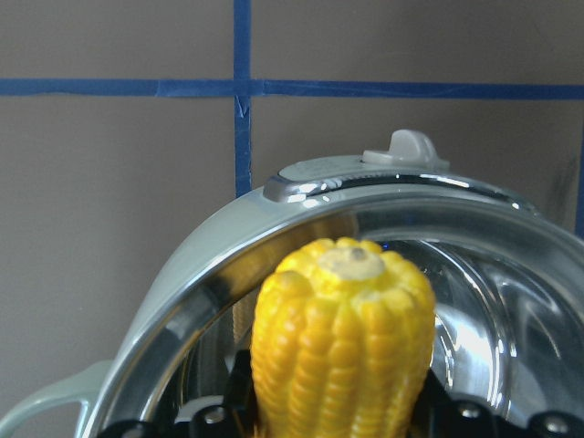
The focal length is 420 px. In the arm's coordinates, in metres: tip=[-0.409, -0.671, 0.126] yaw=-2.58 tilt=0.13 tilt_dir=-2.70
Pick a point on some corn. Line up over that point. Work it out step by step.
Corn: pixel (343, 332)
Where the gripper would land: (327, 372)
Offset right in the image ≈ -0.005 m, ignoring height (the point only appears right of the landing spot because of the viewpoint)
Offset up in the image ≈ 0.034 m
Image right, in the arm's axes = (cos(yaw), sin(yaw)) = (cos(-2.58), sin(-2.58)) = (-0.846, -0.533)
Image up, in the arm's axes = (-sin(yaw), cos(yaw)) = (0.533, -0.846)
Move = offset right × image right + offset up × image up = -0.005 × (-0.846, -0.533) + 0.034 × (0.533, -0.846) = (0.022, -0.026) m
New position = tip + move = (-0.409, -0.671) + (0.022, -0.026) = (-0.387, -0.697) m
Distance to move = √(0.022² + (-0.026)²) = 0.034 m
Lined up before the move (within 0.02 m)? 0.034 ≥ 0.02, so no
